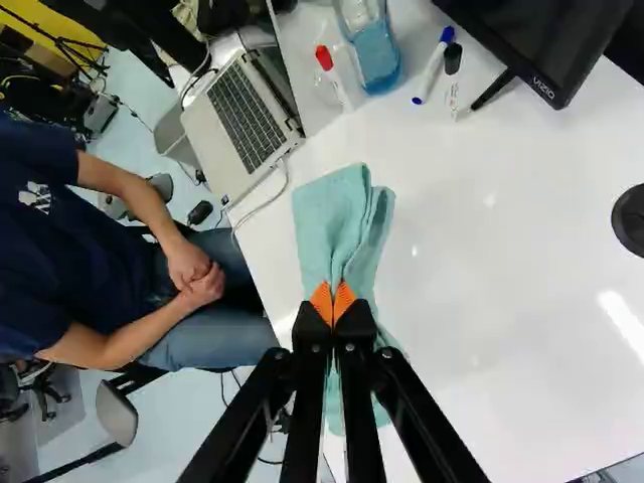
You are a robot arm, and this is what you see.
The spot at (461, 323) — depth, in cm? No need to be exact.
Roughly 31 centimeters
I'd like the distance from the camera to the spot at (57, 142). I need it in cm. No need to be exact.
Roughly 54 centimeters
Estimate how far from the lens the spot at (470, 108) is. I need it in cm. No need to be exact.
Roughly 34 centimeters
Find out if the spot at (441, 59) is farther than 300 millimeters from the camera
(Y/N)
Y
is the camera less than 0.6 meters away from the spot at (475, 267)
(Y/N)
Y
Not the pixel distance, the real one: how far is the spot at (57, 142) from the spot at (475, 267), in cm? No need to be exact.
Roughly 91 centimeters
